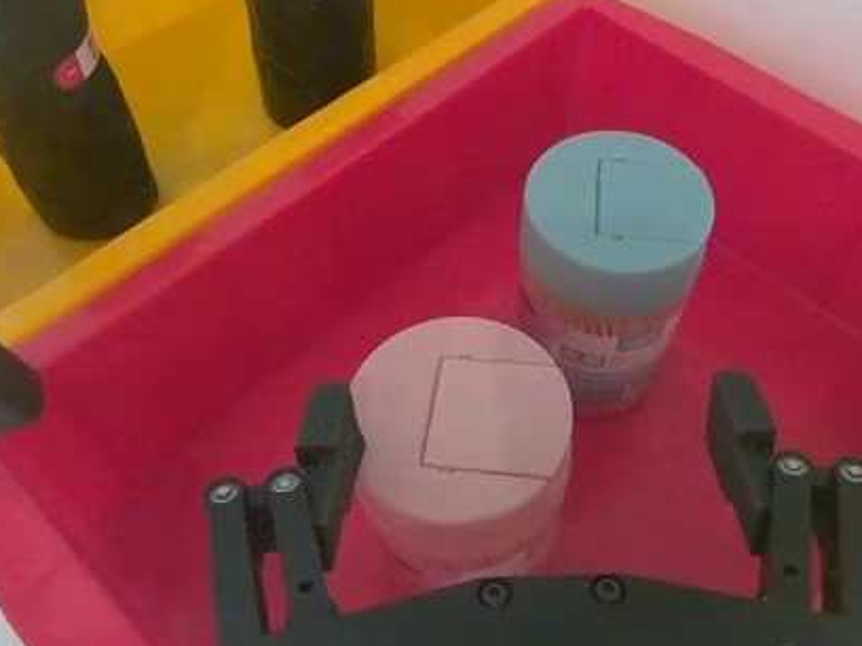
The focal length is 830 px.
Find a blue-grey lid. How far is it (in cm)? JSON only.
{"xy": [615, 226], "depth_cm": 19.3}
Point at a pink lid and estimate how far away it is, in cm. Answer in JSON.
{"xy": [499, 438], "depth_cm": 15.9}
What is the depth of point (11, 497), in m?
0.166
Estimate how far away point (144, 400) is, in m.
0.224
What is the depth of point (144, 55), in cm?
35.0
